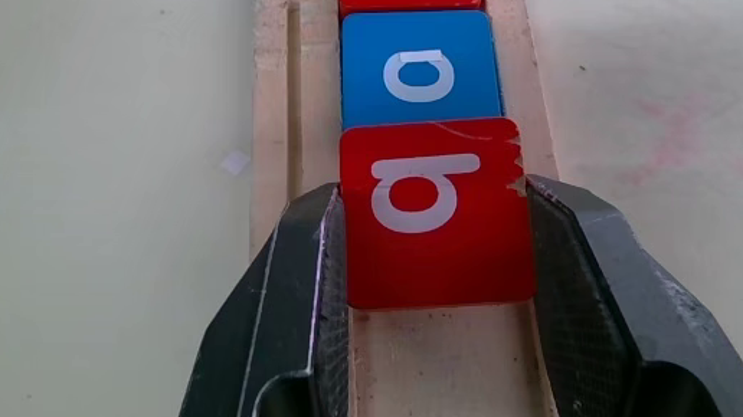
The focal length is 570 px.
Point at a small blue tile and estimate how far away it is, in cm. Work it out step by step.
Location: (412, 65)
Edge pixels: (341, 72), (495, 59)
Apparent size = sqrt((495 - 341)^2 + (72 - 59)^2) = 155 px
Actual size ≈ 3.1 cm
Distance from the camera = focal length * actual size / apparent size = 570 * 3.1 / 155 = 11.4 cm
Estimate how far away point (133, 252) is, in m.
0.109
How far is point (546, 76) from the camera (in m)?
0.124
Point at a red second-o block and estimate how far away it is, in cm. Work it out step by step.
Location: (435, 197)
Edge pixels: (347, 220), (528, 208)
Apparent size = sqrt((528 - 347)^2 + (220 - 208)^2) = 181 px
Actual size ≈ 3.0 cm
Distance from the camera = focal length * actual size / apparent size = 570 * 3.0 / 181 = 9.4 cm
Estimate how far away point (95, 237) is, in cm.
11.1
